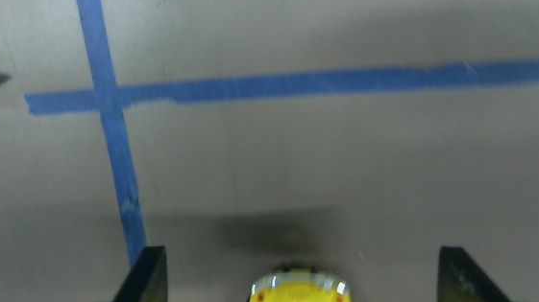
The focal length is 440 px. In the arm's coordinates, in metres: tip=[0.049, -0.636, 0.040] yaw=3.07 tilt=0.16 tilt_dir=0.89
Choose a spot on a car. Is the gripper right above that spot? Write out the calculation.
Car: pixel (294, 297)
Going straight down, the gripper lands at: (299, 203)
Error right in the image ≈ -0.002 m
Error up in the image ≈ -0.029 m
Image right, in the arm's axes = (cos(yaw), sin(yaw)) = (cos(3.07), sin(3.07)) = (-0.997, 0.072)
Image up, in the arm's axes = (-sin(yaw), cos(yaw)) = (-0.072, -0.997)
Move = error right · image right + error up · image up = -0.002 · (-0.997, 0.072) + (-0.029) · (-0.072, -0.997) = (0.004, 0.029) m
Target = tip + move = (0.049, -0.636) + (0.004, 0.029) = (0.053, -0.607) m
Length of the move = √(0.004² + 0.029²) = 0.029 m
Lined up (within 0.02 m)? 0.029 ≥ 0.02, so no
